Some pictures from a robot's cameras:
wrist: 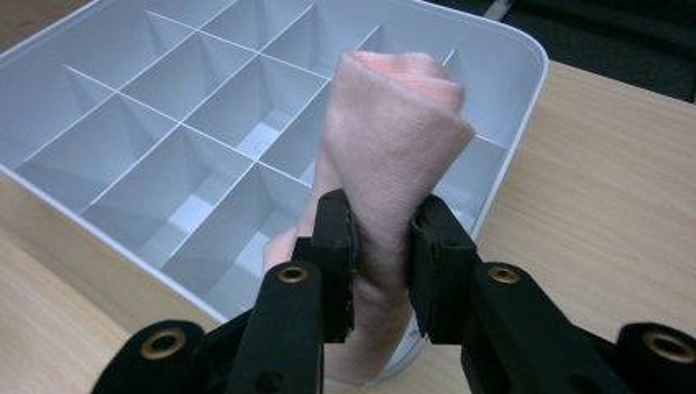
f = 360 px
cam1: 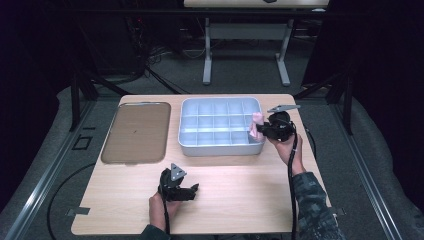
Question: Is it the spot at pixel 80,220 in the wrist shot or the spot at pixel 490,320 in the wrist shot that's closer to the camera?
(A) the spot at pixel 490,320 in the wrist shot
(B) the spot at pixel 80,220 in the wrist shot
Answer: A

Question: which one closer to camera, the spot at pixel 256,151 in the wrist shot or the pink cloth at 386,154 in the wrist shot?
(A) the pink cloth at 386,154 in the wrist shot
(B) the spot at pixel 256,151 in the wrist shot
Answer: A

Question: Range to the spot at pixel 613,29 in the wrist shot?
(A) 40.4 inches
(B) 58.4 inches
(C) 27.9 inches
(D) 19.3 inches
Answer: B

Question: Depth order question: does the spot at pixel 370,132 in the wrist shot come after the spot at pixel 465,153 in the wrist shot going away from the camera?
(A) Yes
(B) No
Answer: B

